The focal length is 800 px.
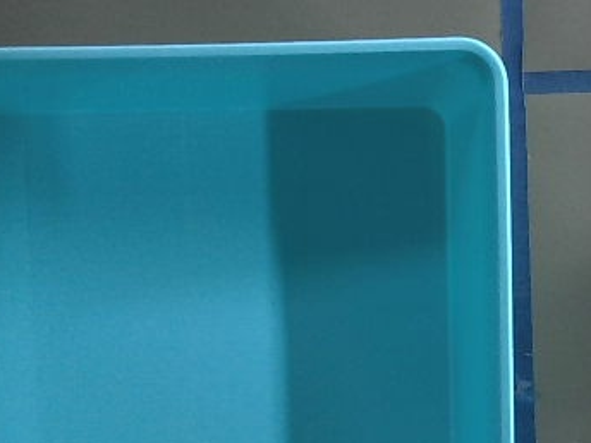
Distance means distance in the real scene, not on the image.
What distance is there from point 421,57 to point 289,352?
155 mm

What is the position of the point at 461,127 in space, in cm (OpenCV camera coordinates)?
(6.7, -3.8, 32.0)

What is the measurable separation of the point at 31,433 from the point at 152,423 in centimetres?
5.3

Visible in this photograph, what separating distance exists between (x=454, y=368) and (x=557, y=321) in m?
0.050

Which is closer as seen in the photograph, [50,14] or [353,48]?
[353,48]

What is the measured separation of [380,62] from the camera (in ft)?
0.863

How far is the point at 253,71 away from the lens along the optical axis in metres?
0.278

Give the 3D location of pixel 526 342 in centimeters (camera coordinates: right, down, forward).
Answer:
(10.2, 5.4, 34.7)

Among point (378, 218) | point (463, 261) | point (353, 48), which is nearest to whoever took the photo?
point (353, 48)

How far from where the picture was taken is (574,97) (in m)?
0.340

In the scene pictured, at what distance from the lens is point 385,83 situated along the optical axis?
11.87 inches

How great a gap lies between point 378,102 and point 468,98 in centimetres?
5.5

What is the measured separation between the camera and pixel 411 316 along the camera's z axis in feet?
1.150

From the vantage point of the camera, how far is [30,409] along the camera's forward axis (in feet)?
1.207

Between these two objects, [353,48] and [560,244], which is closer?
[353,48]

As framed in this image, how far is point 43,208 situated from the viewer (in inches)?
14.30

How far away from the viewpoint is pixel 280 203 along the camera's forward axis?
354 mm

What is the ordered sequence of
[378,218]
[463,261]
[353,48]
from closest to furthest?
[353,48] < [463,261] < [378,218]

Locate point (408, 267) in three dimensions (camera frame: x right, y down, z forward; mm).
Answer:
(50, 20, 350)

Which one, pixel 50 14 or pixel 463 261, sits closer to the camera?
pixel 463 261

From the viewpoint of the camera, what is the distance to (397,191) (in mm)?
349

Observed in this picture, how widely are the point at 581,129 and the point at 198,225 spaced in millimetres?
174

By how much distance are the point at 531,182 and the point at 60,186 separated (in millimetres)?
206
